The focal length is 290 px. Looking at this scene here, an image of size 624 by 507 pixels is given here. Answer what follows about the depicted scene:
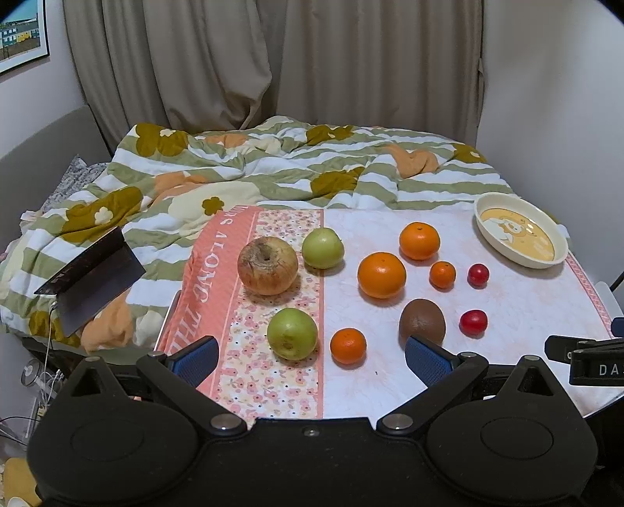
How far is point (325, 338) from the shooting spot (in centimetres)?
31.7

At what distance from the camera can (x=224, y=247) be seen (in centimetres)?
42.1

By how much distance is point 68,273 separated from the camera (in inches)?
22.63

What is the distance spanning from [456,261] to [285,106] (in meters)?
1.305

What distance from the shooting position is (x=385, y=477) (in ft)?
0.145

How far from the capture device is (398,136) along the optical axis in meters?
1.223

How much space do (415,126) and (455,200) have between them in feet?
2.776

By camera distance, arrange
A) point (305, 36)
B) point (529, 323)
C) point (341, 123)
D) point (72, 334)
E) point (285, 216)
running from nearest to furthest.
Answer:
point (529, 323) < point (285, 216) < point (72, 334) < point (305, 36) < point (341, 123)

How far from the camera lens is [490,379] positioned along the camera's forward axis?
0.086 metres

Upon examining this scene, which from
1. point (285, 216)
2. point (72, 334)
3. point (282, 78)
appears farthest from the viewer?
point (282, 78)

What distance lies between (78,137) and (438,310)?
5.520 feet

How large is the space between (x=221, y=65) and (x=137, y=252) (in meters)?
0.956

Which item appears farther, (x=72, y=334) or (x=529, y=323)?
(x=72, y=334)

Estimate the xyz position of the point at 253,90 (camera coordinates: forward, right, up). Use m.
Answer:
(1.144, -0.271, 0.840)

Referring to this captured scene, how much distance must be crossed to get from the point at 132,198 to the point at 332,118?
108.7cm

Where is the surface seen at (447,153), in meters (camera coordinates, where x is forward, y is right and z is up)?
(1.052, 0.566, 0.497)

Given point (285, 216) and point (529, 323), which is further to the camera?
point (285, 216)

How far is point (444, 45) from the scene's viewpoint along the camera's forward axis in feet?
3.395

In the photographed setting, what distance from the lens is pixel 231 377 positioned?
285 mm

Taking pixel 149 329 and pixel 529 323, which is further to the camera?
pixel 149 329

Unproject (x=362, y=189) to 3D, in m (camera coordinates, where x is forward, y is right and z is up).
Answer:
(0.783, 0.141, 0.229)

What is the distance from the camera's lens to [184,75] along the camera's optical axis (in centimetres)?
107.4

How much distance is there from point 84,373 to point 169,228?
79.0 centimetres
